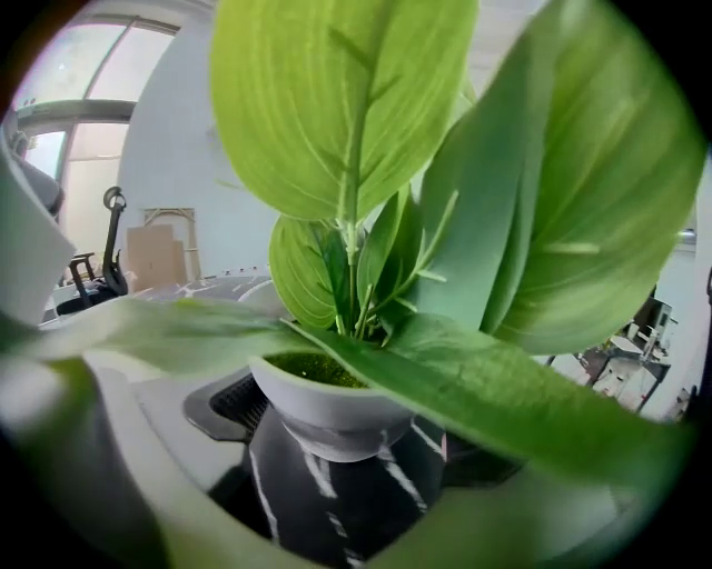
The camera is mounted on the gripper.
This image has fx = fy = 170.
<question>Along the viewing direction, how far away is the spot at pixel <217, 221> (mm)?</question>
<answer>2085 mm</answer>
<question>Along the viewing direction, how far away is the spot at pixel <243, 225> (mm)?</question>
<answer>2502 mm</answer>
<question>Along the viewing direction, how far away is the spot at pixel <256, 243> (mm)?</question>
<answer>2823 mm</answer>
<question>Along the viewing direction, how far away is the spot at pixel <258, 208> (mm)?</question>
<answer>2684 mm</answer>
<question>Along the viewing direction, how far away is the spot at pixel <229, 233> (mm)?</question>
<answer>2316 mm</answer>
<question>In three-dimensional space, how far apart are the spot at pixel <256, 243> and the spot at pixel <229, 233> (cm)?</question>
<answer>55.5 cm</answer>
